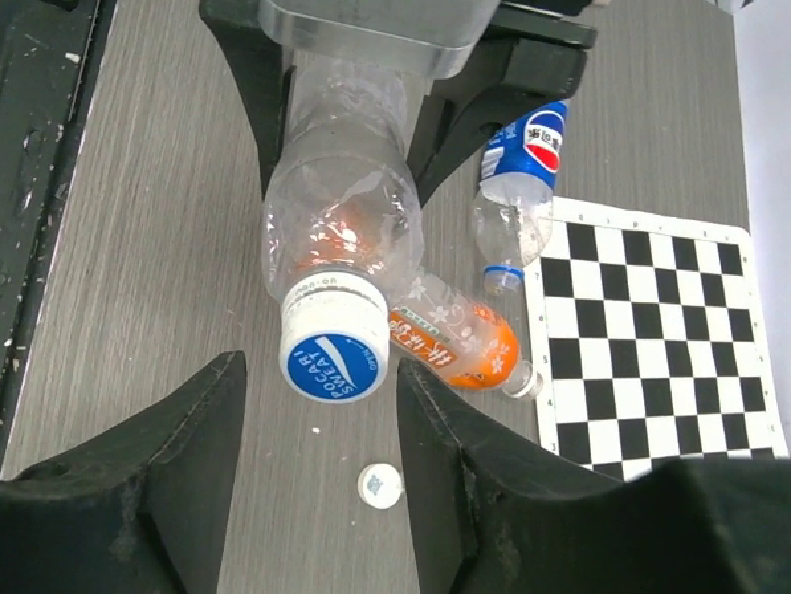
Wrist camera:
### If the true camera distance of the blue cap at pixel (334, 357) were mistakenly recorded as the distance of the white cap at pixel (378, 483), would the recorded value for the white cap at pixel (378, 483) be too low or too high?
too low

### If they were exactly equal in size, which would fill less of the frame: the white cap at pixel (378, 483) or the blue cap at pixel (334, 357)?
the white cap

